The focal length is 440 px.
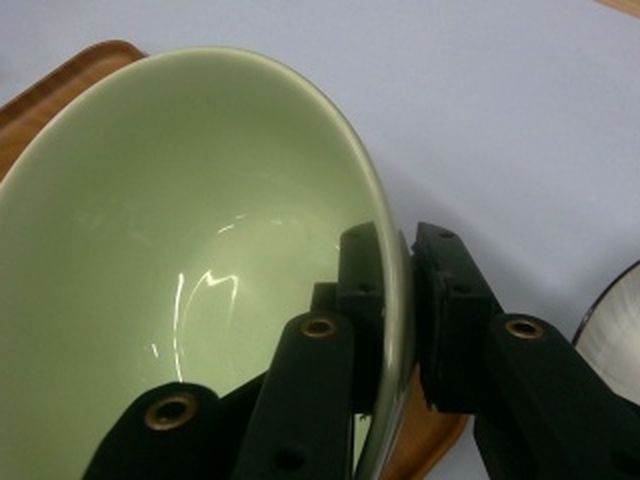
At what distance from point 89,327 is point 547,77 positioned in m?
0.270

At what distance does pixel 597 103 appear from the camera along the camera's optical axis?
0.233 meters

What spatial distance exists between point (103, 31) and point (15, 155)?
134 mm

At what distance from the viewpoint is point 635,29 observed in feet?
0.816

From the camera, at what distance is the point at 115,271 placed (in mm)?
174

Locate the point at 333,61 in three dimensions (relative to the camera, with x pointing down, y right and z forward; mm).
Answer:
(-124, 10, 300)

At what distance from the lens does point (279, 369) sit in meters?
0.062

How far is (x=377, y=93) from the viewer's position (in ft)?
0.910

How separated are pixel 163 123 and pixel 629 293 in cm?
18.4

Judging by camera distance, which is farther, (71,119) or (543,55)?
(543,55)

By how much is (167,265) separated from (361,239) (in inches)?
4.34

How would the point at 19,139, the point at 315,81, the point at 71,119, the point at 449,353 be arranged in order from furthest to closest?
the point at 19,139
the point at 315,81
the point at 71,119
the point at 449,353

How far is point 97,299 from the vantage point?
6.76 inches

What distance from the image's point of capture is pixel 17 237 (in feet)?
0.488

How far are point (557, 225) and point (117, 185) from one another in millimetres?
198

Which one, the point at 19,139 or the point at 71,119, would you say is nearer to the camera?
the point at 71,119

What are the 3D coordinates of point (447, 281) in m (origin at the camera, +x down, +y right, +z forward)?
(0.007, 0.023, 0.077)

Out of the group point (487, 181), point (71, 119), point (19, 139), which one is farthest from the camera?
point (19, 139)

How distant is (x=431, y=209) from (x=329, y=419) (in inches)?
7.56

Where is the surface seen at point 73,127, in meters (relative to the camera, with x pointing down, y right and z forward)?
(-0.035, -0.076, 0.141)

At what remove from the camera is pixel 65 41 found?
15.52 inches

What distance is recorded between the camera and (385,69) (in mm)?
285

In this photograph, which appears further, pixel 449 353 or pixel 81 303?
pixel 81 303
